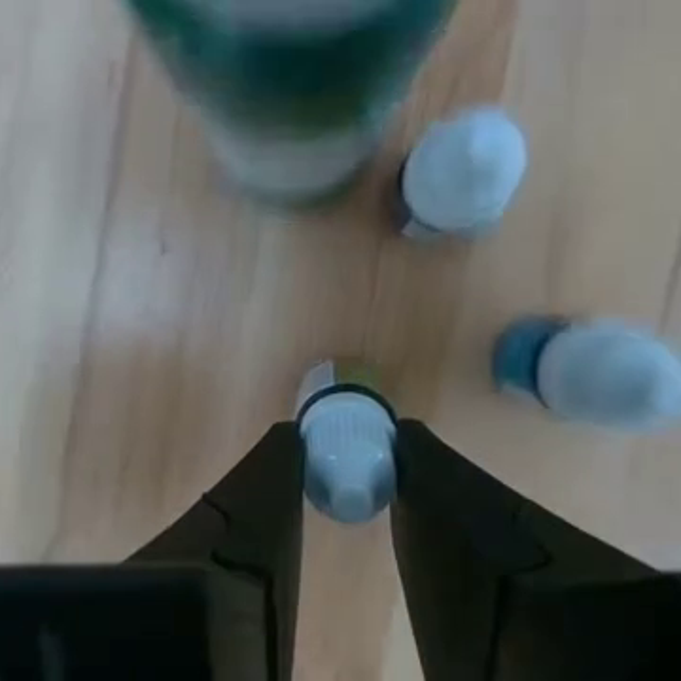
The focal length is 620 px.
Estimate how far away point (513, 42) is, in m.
0.12
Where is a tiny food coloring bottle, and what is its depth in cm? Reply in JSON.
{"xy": [345, 451], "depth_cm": 9.3}
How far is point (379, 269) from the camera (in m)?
0.13
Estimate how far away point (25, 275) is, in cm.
12.8
